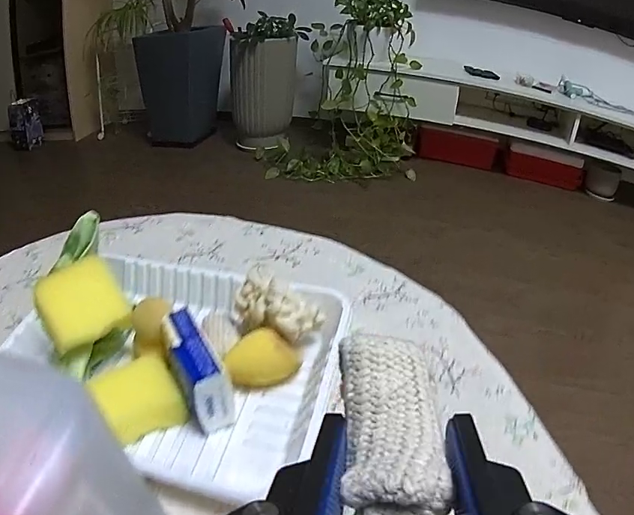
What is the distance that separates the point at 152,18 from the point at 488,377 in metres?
2.224

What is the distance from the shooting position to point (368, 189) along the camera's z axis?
165.3cm

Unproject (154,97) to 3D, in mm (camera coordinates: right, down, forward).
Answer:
(-745, -720, 1891)

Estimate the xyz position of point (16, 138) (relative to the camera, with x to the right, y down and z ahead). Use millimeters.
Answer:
(-1744, -720, 2178)

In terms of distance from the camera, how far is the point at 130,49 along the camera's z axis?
6.739 ft

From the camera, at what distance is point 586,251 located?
136.3 cm

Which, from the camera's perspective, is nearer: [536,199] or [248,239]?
[248,239]

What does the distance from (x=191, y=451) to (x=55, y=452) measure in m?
0.148

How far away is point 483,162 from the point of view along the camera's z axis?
183.3 cm

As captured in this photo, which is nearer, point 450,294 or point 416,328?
point 416,328

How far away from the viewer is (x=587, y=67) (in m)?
1.638

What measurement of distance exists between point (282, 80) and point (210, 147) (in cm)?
46.4

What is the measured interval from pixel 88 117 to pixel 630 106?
2.704 metres

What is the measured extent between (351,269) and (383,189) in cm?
124.7

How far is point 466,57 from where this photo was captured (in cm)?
180.8

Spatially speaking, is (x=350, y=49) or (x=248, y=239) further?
(x=350, y=49)

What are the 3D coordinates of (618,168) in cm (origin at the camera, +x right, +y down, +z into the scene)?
(126.6, -42.3, 164.6)

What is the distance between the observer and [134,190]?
168.0 centimetres

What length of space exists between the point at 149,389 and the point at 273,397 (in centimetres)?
9.0

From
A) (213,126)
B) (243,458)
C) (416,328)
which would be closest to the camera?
(243,458)

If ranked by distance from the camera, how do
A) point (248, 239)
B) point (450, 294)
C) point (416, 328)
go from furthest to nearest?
point (450, 294), point (248, 239), point (416, 328)

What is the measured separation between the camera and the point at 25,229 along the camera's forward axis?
1.484m

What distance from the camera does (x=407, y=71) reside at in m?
1.613
